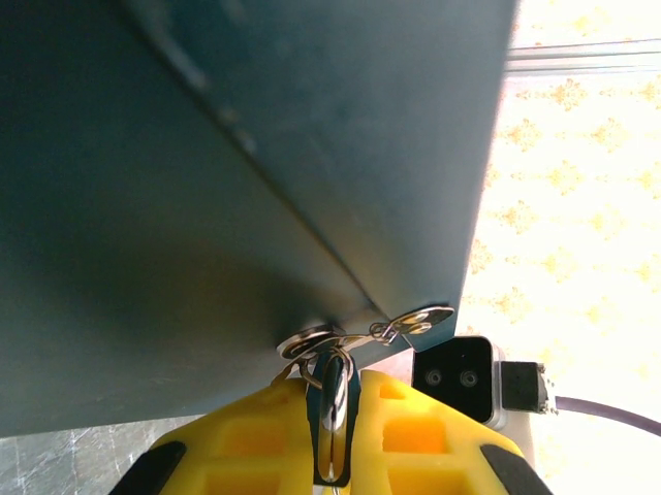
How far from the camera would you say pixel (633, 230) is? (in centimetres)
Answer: 60.6 cm
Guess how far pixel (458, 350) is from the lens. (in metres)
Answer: 0.206 m
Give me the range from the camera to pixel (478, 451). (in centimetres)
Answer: 6.0 cm
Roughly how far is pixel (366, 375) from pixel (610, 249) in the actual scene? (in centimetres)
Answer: 67.5 cm
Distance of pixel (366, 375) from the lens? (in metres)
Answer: 0.086 m
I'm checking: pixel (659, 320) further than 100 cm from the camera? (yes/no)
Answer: no
